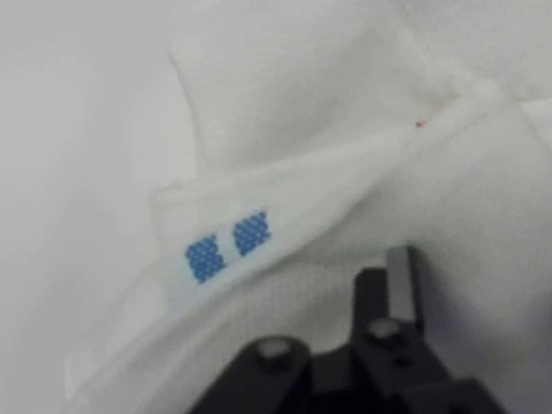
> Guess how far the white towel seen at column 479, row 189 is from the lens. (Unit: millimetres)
161 mm
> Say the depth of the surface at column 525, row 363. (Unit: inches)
6.4 in
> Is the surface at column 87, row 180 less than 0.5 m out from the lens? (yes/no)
yes
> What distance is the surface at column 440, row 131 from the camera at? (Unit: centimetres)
16.6 cm
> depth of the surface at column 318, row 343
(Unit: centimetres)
17.5 cm
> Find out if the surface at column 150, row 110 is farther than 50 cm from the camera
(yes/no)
no
